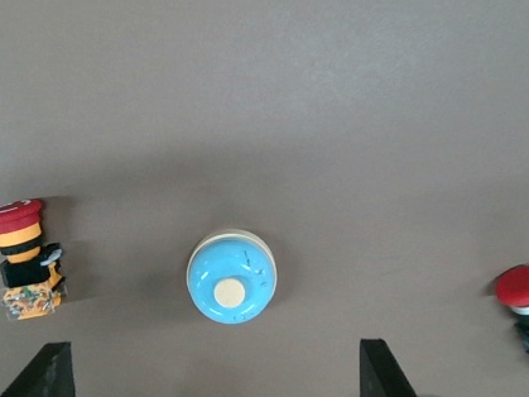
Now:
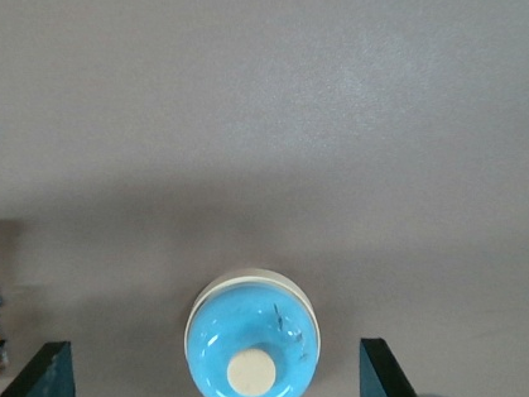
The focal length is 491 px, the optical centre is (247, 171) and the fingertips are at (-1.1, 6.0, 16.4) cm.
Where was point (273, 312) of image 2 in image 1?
[244, 256]
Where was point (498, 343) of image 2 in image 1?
[395, 279]
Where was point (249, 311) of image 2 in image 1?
[228, 256]
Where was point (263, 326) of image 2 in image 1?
[237, 265]
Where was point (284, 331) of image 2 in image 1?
[251, 268]
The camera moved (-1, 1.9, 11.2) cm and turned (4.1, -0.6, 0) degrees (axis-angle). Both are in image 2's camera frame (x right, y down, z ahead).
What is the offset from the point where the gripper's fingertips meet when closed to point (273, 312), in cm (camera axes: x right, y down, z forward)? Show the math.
Same point in image 1: (244, 256)
Lens distortion: small
With the camera's turn undone = (244, 256) rotated by (-4.1, 0.6, 0) degrees = (249, 293)
Parallax in x = 249 - 273 = -24 px
Pixels from centre = 249 - 247 = 2 px
Depth = (focal length × move right - pixels from centre × move ahead) / parallax = (491 × (-1) - 2 × 11.2) / (-24) = (-491 - 22.4) / (-24) = -513.4 / (-24) = 21.4 cm
Right of the camera = (x - centre x) × depth / focal length = (273 - 247) × 21.4 / 491 = 1.1 cm
Down from the camera = (y - centre y) × depth / focal length = (312 - 171) × 21.4 / 491 = 6.1 cm
Offset = (right, down, depth) - fingertips = (1.1, 6.1, 21.4) - (-1.1, 6.0, 16.4) = (2.2, 0.1, 5.0) cm
Between the fingers? no
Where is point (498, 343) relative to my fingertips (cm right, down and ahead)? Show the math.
Same point in image 1: (395, 279)
Lens distortion: small
With the camera's turn undone = (395, 279) rotated by (-4.1, 0.6, 0) degrees = (403, 317)
Parallax in x = 403 - 498 = -95 px
Pixels from centre = 403 - 247 = 156 px
Depth = (focal length × move right - pixels from centre × move ahead) / parallax = (491 × (-1) - 156 × 11.2) / (-95) = (-491 - 1747.2) / (-95) = -2238.2 / (-95) = 23.6 cm
Right of the camera ≈ 12.2 cm
Down from the camera ≈ 8.4 cm
Offset = (right, down, depth) - fingertips = (12.2, 8.4, 23.6) - (-1.1, 6.0, 16.4) = (13.3, 2.4, 7.2) cm
Between the fingers? no
